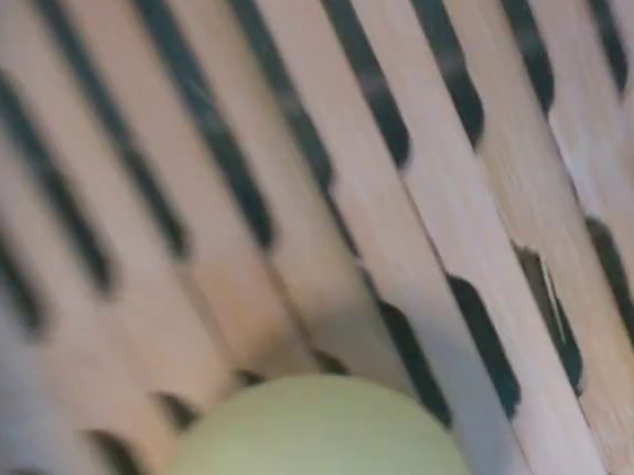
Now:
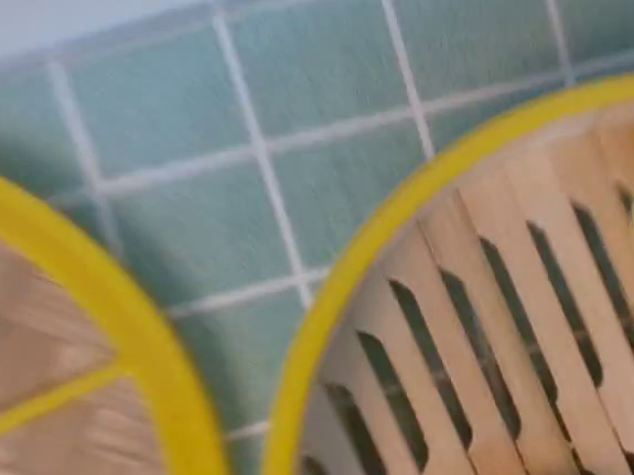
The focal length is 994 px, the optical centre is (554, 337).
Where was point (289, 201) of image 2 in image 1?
out of view
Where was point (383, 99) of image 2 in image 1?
out of view
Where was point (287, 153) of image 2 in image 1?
out of view
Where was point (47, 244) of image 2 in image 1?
out of view
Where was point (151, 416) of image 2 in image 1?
out of view
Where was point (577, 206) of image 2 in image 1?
out of view
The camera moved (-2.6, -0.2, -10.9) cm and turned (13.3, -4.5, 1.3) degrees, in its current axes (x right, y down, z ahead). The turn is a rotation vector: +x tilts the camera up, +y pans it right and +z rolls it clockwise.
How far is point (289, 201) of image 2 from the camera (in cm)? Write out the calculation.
In image 1: out of view, so can't triangulate
Depth ≈ 31.4 cm
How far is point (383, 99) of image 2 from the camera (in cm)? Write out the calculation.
In image 1: out of view, so can't triangulate
Depth ≈ 31.8 cm
